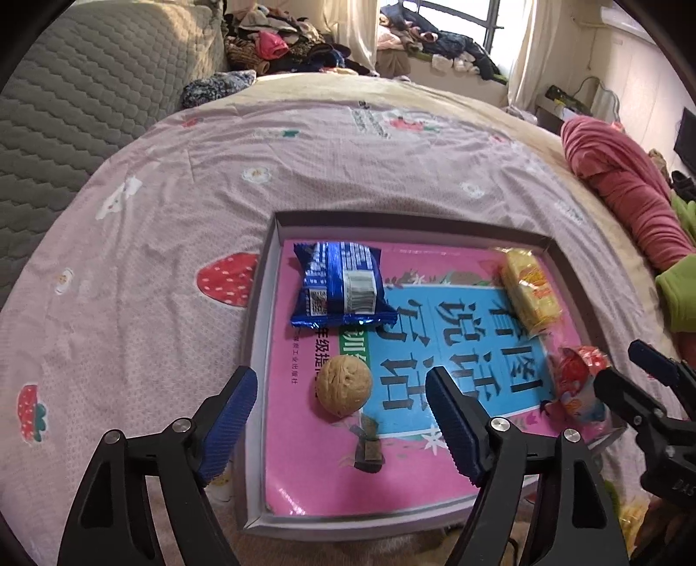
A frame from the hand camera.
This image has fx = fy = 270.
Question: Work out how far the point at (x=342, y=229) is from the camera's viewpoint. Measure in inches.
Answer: ~9.0 in.

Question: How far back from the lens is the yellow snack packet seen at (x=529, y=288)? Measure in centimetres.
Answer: ~19.3 cm.

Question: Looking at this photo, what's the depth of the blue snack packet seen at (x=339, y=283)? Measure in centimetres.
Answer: ~17.9 cm.

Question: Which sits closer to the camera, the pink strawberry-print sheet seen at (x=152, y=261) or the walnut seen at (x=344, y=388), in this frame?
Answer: The walnut.

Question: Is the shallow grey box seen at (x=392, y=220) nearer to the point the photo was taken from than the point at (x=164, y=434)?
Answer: Nope.

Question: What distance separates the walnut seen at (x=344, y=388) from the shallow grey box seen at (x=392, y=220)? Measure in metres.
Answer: ~0.154 m.

